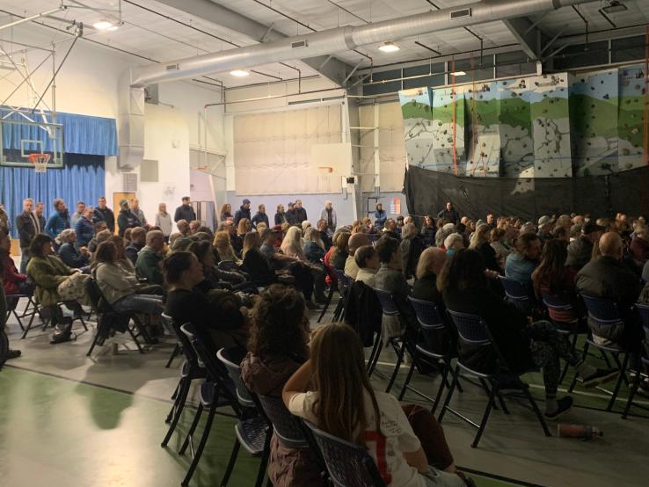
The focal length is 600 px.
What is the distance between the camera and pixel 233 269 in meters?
6.91

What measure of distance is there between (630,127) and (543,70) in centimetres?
242

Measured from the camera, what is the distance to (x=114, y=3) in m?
11.6

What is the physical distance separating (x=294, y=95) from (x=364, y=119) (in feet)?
7.78

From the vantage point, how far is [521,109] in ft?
45.1

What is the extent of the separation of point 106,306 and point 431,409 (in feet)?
10.1

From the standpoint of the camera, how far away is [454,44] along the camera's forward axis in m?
14.4

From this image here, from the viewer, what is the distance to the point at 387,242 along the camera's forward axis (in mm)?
4544

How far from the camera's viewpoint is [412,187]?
15388mm

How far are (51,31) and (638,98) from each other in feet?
42.0

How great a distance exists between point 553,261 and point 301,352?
2654 millimetres

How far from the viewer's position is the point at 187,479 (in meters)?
3.07

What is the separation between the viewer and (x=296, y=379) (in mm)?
2077

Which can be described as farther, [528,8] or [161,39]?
[161,39]

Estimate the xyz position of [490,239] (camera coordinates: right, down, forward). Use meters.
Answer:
(2.00, -0.05, 7.12)

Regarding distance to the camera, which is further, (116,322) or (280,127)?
(280,127)

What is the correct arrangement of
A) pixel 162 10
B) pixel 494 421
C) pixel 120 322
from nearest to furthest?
pixel 494 421
pixel 120 322
pixel 162 10

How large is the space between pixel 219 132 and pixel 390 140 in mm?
5834

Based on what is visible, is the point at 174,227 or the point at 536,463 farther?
the point at 174,227

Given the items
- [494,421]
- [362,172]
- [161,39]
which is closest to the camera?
[494,421]

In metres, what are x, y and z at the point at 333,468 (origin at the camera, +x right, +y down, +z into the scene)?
(0.03, 0.68, 1.84)

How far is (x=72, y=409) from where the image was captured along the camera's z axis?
4.23 meters

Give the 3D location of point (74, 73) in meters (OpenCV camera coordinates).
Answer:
(-5.72, -3.91, 13.99)
